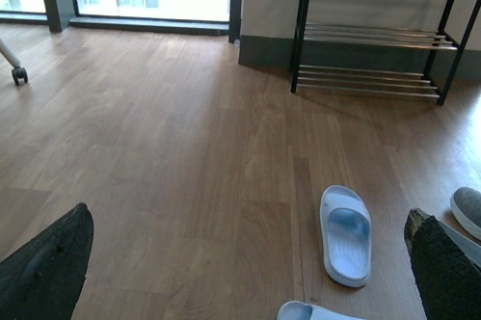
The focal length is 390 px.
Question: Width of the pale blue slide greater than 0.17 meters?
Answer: no

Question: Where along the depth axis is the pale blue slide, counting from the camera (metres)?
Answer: around 0.695 meters

